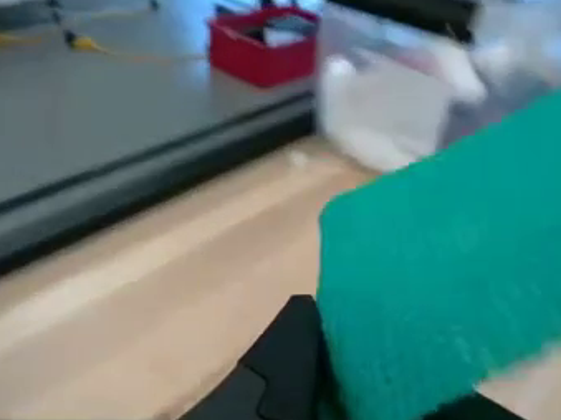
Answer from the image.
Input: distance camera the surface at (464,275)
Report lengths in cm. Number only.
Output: 8
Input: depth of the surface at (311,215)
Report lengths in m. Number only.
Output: 0.46
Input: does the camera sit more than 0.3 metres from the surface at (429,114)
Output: yes
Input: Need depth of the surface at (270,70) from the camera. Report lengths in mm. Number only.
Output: 2791
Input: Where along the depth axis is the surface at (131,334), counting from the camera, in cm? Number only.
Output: 33
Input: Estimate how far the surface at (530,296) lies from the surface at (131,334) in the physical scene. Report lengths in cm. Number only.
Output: 30
